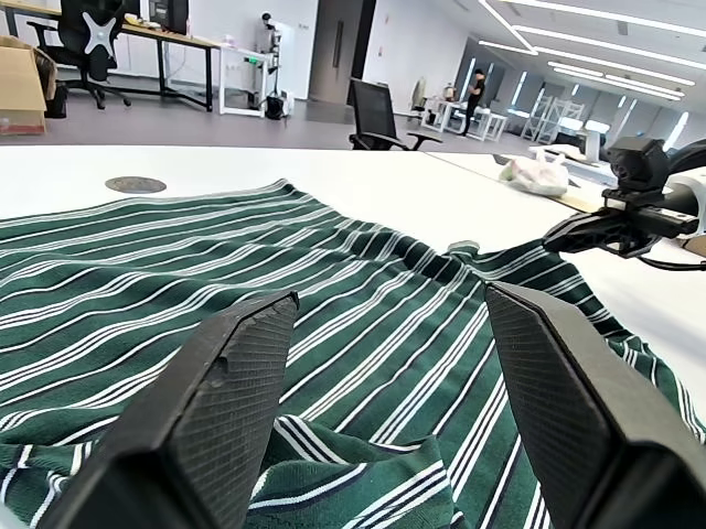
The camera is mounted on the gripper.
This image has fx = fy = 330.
> Check which of the point at (441, 347) and the point at (259, 220) is farther from the camera.
point at (259, 220)
> Check which of the point at (39, 501) and the point at (55, 396) is farther from the camera.
point at (55, 396)
> Check which of the point at (501, 337) and the point at (525, 490) is farther from the camera.
point at (525, 490)
